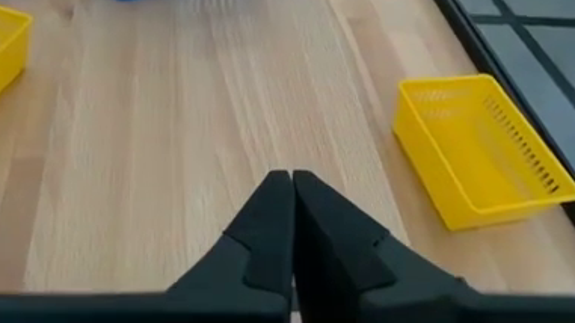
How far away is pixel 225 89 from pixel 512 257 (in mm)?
311

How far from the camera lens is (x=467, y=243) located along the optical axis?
18.46 inches

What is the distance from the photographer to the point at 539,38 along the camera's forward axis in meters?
2.187

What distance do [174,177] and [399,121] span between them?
30.5 centimetres

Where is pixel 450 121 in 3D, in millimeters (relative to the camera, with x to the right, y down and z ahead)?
(174, -44, 546)

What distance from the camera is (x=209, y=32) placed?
362 mm

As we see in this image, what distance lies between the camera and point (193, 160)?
0.290 meters

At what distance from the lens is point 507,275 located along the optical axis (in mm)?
458

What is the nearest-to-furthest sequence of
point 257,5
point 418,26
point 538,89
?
1. point 257,5
2. point 418,26
3. point 538,89

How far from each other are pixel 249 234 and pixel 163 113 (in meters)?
0.245

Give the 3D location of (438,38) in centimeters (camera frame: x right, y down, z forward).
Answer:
(19.8, -16.3, 65.7)

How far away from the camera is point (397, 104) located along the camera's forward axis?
1.702 ft

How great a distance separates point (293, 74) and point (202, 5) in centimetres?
10.1

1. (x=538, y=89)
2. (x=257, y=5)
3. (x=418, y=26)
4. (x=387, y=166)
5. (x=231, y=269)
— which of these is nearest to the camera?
(x=231, y=269)

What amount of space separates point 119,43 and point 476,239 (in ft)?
1.171

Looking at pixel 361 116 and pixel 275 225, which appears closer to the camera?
pixel 275 225

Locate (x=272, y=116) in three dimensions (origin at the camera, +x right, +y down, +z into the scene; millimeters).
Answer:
(-11, -30, 323)

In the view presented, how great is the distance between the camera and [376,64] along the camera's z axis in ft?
1.969

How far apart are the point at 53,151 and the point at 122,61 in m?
0.086

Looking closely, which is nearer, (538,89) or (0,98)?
(0,98)

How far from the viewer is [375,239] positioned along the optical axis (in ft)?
0.256

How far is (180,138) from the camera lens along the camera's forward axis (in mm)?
297

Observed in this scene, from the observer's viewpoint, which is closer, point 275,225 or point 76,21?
point 275,225
